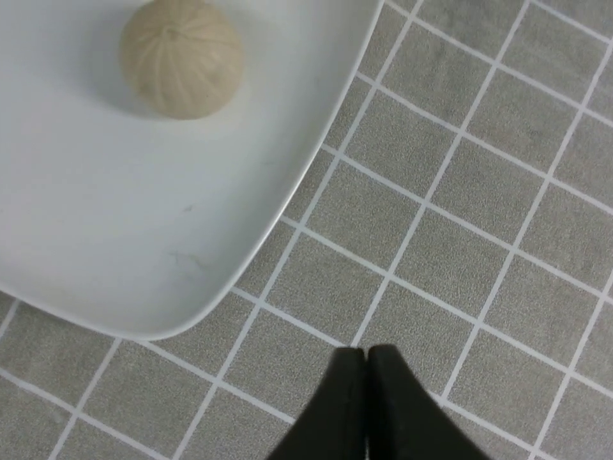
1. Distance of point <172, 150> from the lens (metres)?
0.279 metres
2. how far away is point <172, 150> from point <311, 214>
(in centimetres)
7.2 centimetres
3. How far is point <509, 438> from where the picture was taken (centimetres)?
26.9 centimetres
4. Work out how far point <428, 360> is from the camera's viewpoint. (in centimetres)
27.5 centimetres
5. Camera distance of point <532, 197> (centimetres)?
28.8 centimetres
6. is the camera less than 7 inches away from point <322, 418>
yep
